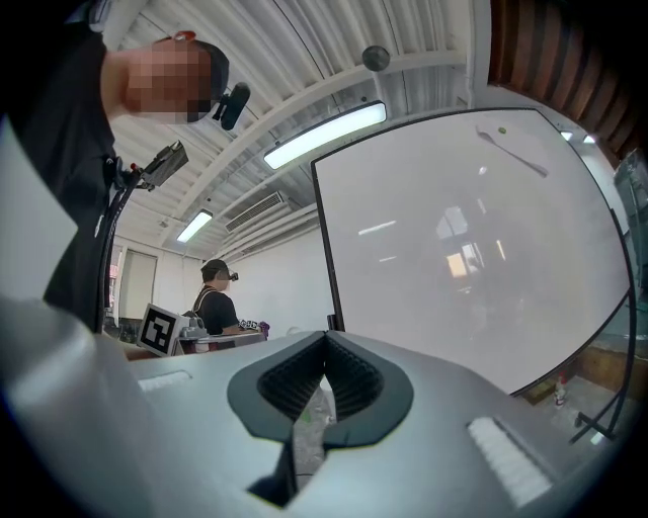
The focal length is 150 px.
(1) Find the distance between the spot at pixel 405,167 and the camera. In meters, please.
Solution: 0.399 meters
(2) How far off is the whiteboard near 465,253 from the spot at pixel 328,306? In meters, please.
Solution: 2.175 meters
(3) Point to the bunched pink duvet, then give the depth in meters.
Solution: not in this picture
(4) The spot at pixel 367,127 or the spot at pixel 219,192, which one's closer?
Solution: the spot at pixel 367,127
